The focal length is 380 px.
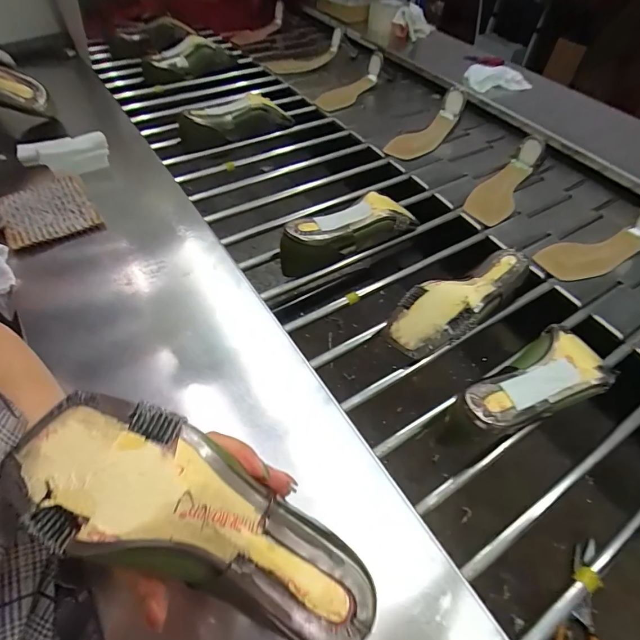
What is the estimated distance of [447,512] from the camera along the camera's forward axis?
52.6 centimetres

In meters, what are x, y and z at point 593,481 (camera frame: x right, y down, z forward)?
(0.412, 0.243, 0.577)

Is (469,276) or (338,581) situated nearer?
(338,581)

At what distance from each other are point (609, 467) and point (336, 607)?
1.813 ft

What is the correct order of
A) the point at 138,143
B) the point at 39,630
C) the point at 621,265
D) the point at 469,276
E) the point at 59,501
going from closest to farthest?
the point at 59,501 → the point at 39,630 → the point at 469,276 → the point at 621,265 → the point at 138,143

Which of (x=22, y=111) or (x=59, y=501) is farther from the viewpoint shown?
(x=22, y=111)

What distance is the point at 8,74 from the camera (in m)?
0.61

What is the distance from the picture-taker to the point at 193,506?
8.10 inches

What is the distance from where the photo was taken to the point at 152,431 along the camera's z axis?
219 millimetres

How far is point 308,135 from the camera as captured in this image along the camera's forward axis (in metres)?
0.79

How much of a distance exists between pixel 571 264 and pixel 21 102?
914 mm

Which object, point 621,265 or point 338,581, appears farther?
point 621,265

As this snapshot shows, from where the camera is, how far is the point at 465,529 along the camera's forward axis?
536 mm

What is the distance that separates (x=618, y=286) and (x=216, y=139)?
0.72 meters

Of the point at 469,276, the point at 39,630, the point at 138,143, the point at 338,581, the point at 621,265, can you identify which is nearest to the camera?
the point at 338,581

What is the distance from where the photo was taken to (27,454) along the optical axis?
22.7 centimetres

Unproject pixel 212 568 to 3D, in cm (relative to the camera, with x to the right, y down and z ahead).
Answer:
(-6.0, 13.9, 21.3)

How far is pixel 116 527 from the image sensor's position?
193mm

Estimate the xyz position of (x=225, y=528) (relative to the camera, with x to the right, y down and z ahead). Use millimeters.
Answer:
(-53, 116, 213)

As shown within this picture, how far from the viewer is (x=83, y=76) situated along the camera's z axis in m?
0.69

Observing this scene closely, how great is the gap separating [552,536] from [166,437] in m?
0.56

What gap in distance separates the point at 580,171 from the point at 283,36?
0.82 m

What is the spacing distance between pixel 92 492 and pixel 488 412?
331mm
